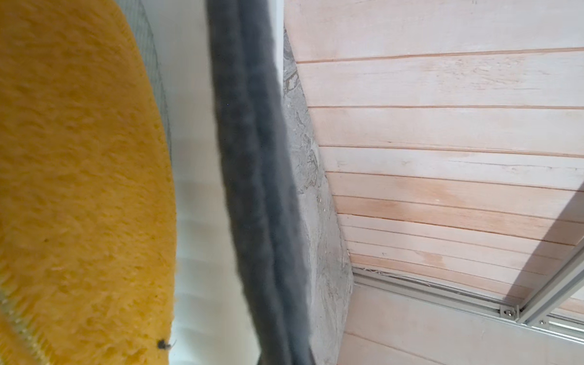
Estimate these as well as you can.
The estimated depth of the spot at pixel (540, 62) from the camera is 0.304 m.
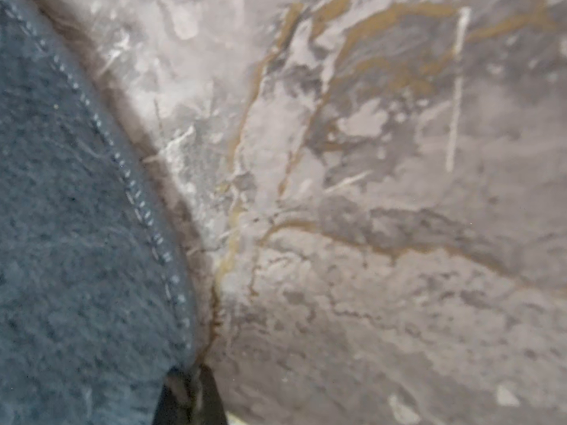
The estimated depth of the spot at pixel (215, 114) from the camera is 0.083 m.
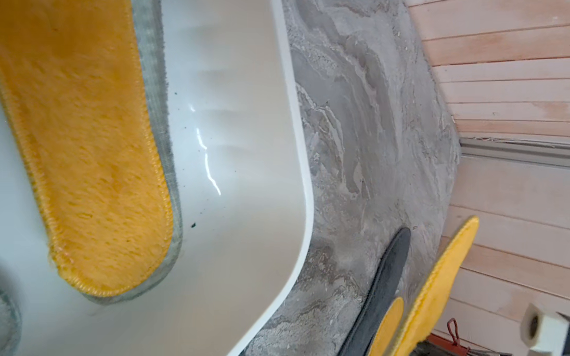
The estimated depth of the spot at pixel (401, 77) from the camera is 0.435 m.
